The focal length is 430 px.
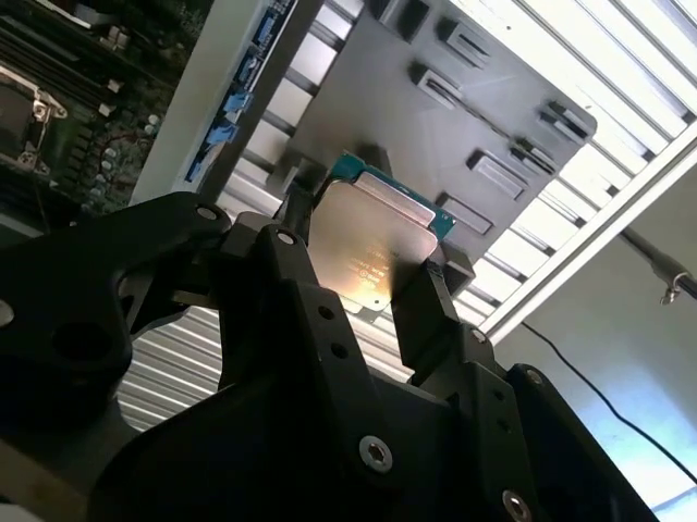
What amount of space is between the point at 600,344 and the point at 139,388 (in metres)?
1.659

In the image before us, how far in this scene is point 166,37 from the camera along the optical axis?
1.021ft

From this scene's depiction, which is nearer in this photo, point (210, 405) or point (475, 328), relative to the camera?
point (210, 405)

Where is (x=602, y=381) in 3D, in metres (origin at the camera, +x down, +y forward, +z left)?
(0.496, 1.747, -1.044)

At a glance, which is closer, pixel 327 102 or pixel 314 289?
pixel 314 289

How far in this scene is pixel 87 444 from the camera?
0.059 metres

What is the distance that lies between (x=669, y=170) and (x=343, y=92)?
1.016ft

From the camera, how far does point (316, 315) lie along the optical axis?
84 mm

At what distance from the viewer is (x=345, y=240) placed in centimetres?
14.1

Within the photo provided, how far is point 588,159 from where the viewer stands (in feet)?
1.277

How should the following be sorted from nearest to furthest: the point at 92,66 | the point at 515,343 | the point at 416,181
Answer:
the point at 92,66, the point at 416,181, the point at 515,343

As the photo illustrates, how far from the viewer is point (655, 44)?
34.2 cm

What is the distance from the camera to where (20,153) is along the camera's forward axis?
13.90 inches

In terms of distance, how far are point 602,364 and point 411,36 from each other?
179.3cm

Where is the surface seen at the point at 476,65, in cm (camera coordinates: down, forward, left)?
(-14.8, 32.5, -9.8)

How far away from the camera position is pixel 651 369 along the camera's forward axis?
5.622 ft

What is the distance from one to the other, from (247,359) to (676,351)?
2.075 metres

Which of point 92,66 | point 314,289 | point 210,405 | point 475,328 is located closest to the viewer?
point 210,405

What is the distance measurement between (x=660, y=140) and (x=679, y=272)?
264 millimetres

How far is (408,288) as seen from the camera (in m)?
0.151

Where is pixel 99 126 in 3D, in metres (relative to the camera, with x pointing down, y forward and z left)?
(-0.107, 0.343, 0.199)

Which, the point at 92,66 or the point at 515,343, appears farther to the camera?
the point at 515,343

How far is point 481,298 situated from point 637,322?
1463mm
